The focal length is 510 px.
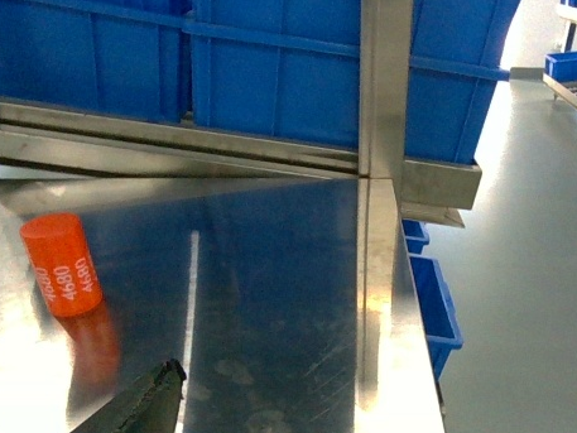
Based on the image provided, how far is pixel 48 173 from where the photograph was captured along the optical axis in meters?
0.835

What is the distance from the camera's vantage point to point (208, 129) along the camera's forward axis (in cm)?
81.7

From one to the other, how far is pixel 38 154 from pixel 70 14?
221 millimetres

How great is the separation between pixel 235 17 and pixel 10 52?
15.03 inches

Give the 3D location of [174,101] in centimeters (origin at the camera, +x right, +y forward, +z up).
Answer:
(-18.6, 87.9, 18.8)

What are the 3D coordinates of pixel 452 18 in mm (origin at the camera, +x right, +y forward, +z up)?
(230, 716, 277)

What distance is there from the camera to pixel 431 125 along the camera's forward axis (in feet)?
2.590

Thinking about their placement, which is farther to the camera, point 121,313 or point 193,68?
point 193,68

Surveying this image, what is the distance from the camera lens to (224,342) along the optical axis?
1.413ft

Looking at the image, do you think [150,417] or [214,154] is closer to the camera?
[150,417]

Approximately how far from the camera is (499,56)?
71.2 centimetres

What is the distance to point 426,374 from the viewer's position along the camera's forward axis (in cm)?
38.2

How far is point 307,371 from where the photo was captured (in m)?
0.392

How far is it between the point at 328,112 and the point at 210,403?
53.6 centimetres

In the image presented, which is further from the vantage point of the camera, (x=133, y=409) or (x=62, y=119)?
(x=62, y=119)

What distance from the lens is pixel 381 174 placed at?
2.435 ft

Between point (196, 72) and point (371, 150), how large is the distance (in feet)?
0.954

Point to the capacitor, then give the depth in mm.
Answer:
(59,266), 448 mm
